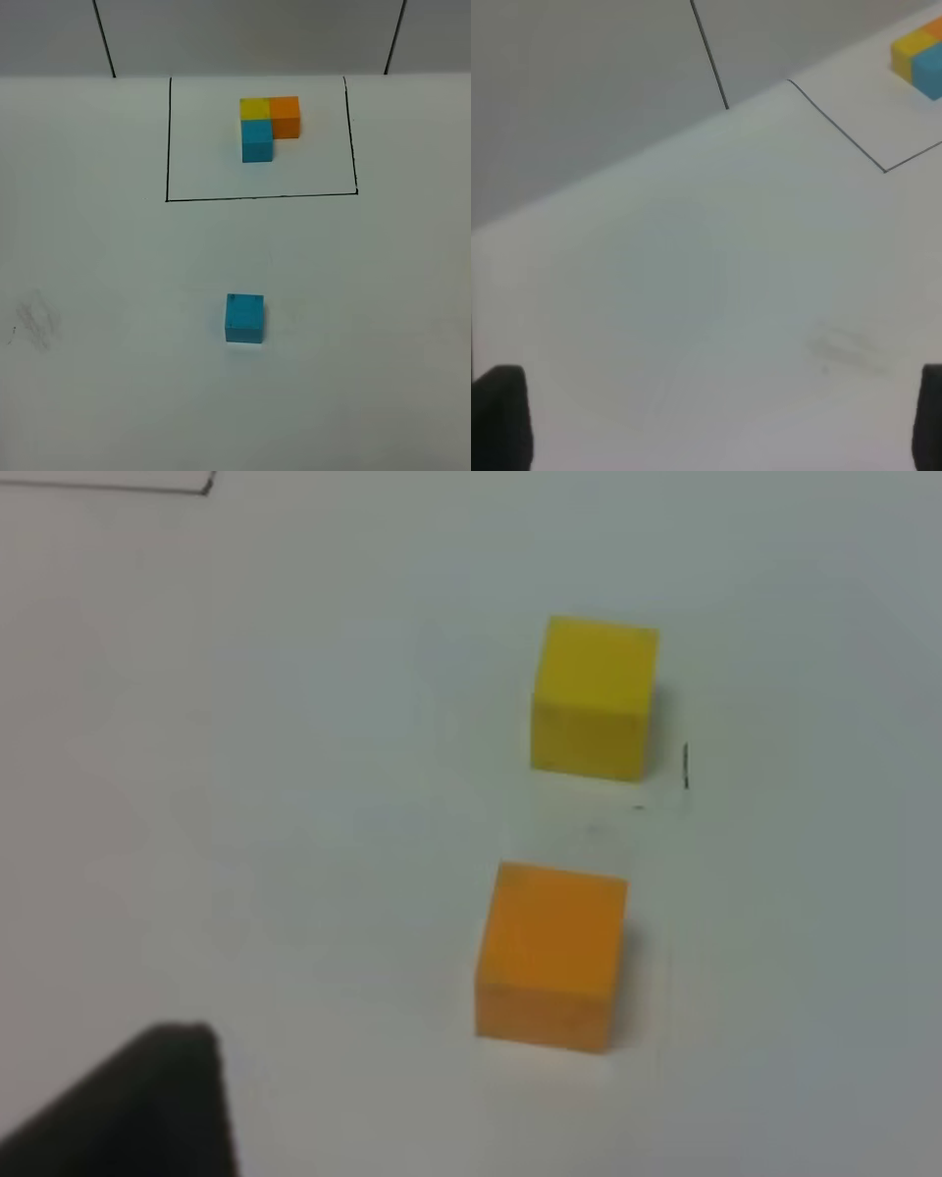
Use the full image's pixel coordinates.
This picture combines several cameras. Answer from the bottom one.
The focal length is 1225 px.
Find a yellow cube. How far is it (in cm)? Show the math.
Position in the image: (596, 697)
Edge pixels: (583, 776), (604, 623)
Apparent span = √((604 − 583)² + (776 − 623)²) = 154 px
Physical span ≈ 5.7 cm
Distance = focal length × physical span / apparent span = 1225 × 5.7 / 154 = 45.3 cm
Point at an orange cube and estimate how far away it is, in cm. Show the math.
Position in the image: (551, 956)
Edge pixels: (537, 1044), (561, 871)
Apparent span = √((561 − 537)² + (1044 − 871)²) = 175 px
Physical span ≈ 5.5 cm
Distance = focal length × physical span / apparent span = 1225 × 5.5 / 175 = 38.5 cm
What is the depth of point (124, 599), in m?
0.493
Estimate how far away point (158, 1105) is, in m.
0.102
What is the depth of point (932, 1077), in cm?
39.3
